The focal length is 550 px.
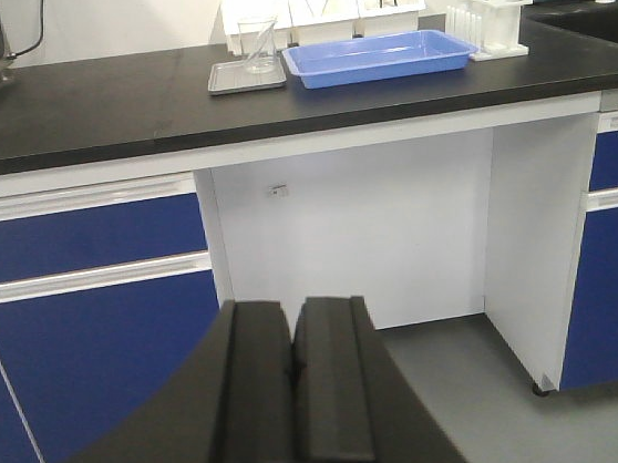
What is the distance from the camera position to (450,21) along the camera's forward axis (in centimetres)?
112.2

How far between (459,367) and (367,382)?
1.379m

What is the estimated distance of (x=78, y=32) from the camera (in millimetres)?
1372

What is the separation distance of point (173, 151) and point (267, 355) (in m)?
0.739

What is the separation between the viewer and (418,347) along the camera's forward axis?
1.452 metres

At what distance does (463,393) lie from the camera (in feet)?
4.290

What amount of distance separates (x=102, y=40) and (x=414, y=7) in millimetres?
794

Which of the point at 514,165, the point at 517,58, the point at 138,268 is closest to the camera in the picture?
the point at 138,268

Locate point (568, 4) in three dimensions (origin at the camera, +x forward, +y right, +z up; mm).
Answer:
(1376, 651, 570)

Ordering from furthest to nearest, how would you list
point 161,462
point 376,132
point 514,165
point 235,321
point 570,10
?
point 570,10, point 514,165, point 376,132, point 235,321, point 161,462

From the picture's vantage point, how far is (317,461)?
0.074 meters

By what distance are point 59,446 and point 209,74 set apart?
0.776 m

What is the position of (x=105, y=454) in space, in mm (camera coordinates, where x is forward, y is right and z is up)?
(68, -25, -27)

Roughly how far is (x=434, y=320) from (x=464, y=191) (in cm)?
39.7

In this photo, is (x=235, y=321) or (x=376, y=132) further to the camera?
(x=376, y=132)

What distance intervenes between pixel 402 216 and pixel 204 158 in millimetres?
659

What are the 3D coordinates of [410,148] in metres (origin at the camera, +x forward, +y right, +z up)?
(1.264, 0.233, 0.191)

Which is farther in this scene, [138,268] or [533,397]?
[533,397]

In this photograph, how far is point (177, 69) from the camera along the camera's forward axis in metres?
1.182

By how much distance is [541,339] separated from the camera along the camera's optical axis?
1.241 meters

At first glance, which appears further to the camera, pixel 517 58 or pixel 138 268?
pixel 517 58

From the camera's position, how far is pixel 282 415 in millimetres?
83

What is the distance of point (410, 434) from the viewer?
7.6 centimetres
